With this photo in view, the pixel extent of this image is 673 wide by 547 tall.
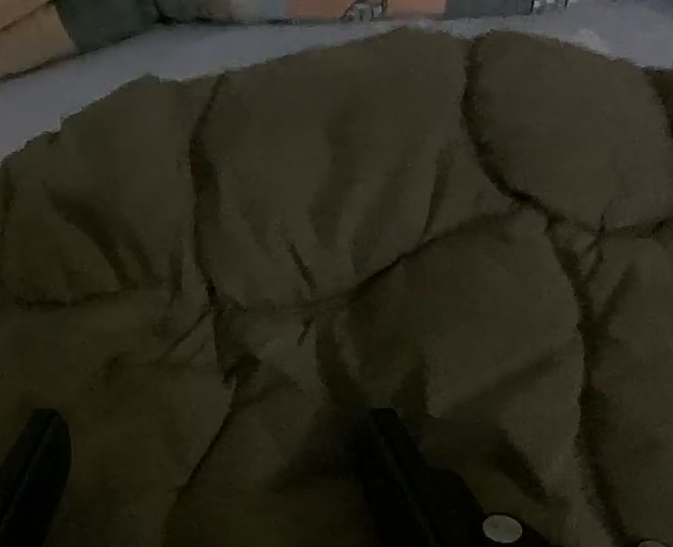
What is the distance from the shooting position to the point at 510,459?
0.106 m

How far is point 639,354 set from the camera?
11.5 centimetres

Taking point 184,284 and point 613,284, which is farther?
point 184,284

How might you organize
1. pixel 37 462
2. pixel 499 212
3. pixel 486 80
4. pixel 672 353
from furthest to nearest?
1. pixel 486 80
2. pixel 499 212
3. pixel 672 353
4. pixel 37 462

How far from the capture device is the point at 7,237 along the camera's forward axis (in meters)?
0.169

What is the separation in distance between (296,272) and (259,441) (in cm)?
4.7

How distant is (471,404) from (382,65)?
0.106 m

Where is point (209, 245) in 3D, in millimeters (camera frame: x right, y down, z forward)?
(-37, -8, 157)

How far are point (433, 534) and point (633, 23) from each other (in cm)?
73.1

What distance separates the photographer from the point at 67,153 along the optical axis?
170 millimetres

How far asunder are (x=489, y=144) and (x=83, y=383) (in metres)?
0.132

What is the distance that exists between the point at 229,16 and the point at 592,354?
1.933ft

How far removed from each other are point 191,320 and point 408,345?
0.063 meters

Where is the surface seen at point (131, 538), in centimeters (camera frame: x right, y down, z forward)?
(-4.4, 6.0, 10.9)

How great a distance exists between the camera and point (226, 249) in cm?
15.5

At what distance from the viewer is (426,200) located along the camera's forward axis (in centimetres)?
14.7

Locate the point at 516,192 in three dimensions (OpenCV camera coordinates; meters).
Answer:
(0.050, -0.022, 0.145)

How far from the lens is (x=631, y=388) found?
11.0 cm

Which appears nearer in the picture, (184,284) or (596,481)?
(596,481)

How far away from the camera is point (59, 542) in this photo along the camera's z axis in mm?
106

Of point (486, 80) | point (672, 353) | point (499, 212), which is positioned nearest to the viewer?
point (672, 353)

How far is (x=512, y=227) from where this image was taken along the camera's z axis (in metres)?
0.139
